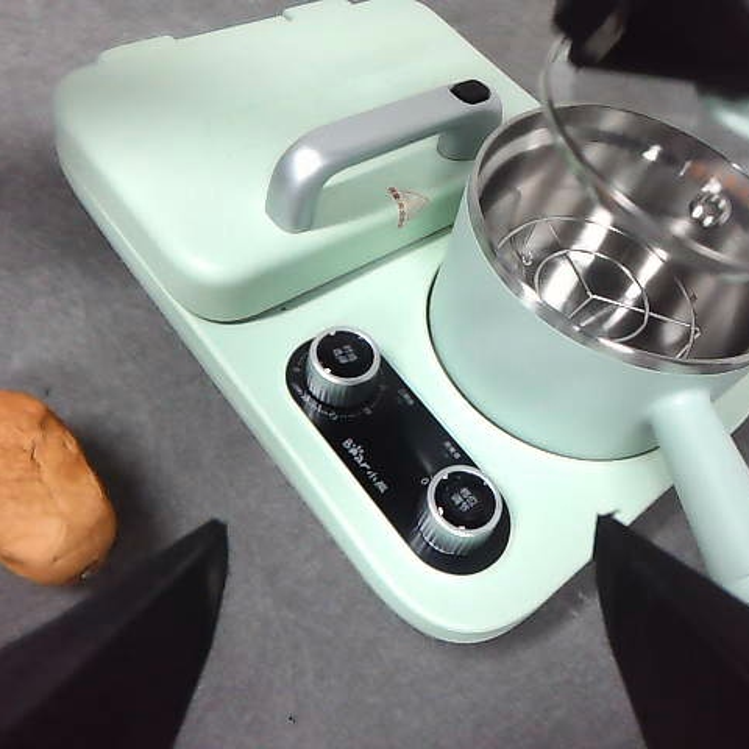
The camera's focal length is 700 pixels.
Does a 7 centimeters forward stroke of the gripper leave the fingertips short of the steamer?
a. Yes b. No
a.
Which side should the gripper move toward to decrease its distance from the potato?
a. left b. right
a.
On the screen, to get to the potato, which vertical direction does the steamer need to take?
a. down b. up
a.
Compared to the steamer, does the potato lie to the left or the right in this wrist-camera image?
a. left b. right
a.
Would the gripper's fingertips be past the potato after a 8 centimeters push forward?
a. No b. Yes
a.
